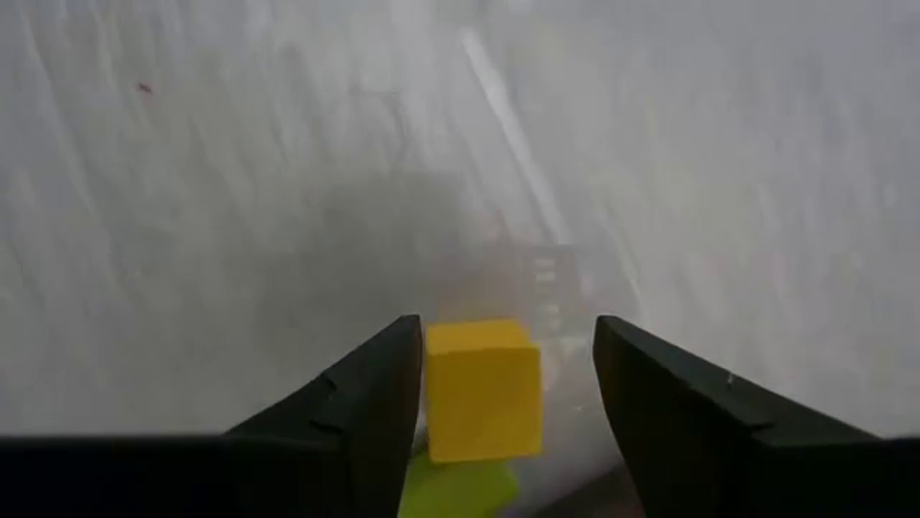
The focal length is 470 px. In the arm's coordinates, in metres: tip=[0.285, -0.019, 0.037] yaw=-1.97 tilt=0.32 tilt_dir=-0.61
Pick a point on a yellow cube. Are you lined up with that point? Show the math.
Yellow cube: pixel (483, 389)
Going straight down, the gripper lands at: (488, 315)
Error right in the image ≈ -0.003 m
Error up in the image ≈ -0.016 m
Image right, in the arm's axes = (cos(yaw), sin(yaw)) = (cos(-1.97), sin(-1.97)) = (-0.389, -0.921)
Image up, in the arm's axes = (-sin(yaw), cos(yaw)) = (0.921, -0.389)
Move = error right × image right + error up × image up = -0.003 × (-0.389, -0.921) + (-0.016) × (0.921, -0.389) = (-0.014, 0.009) m
Target = tip + move = (0.285, -0.019) + (-0.014, 0.009) = (0.271, -0.010) m
Length of the move = √((-0.014)² + 0.009²) = 0.017 m
Lined up (within 0.02 m)? 0.017 < 0.02, so yes
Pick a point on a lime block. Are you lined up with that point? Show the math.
Lime block: pixel (456, 487)
Going straight down, the gripper lands at: (488, 315)
Error right in the image ≈ -0.009 m
Error up in the image ≈ -0.053 m
Image right, in the arm's axes = (cos(yaw), sin(yaw)) = (cos(-1.97), sin(-1.97)) = (-0.389, -0.921)
Image up, in the arm's axes = (-sin(yaw), cos(yaw)) = (0.921, -0.389)
Move = error right × image right + error up × image up = -0.009 × (-0.389, -0.921) + (-0.053) × (0.921, -0.389) = (-0.045, 0.029) m
Target = tip + move = (0.285, -0.019) + (-0.045, 0.029) = (0.240, 0.010) m
Length of the move = √((-0.045)² + 0.029²) = 0.054 m
Lined up (within 0.02 m)? 0.054 ≥ 0.02, so no
